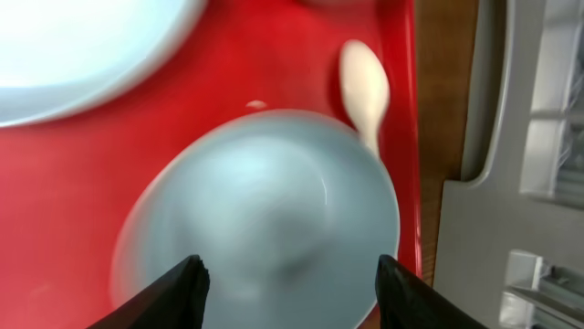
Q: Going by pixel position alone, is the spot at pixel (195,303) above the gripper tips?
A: No
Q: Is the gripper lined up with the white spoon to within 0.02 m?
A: No
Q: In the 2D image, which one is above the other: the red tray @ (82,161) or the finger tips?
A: The red tray @ (82,161)
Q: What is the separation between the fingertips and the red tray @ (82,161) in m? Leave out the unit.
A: 0.109
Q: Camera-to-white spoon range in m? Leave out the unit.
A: 0.180
